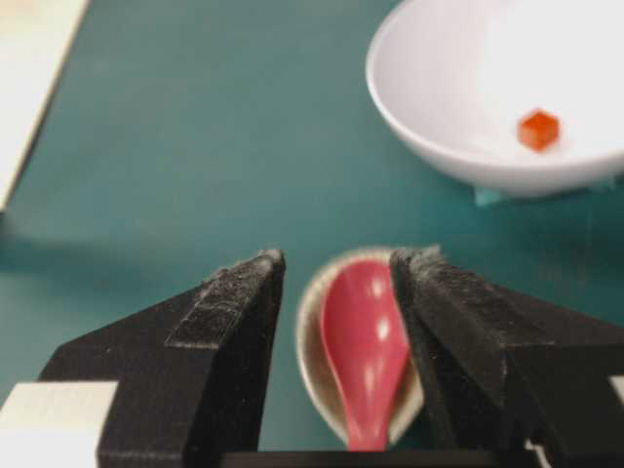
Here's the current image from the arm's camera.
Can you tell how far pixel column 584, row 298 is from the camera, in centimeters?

27.5

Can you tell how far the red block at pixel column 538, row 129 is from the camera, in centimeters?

30.9

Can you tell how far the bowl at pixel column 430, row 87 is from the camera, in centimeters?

33.4

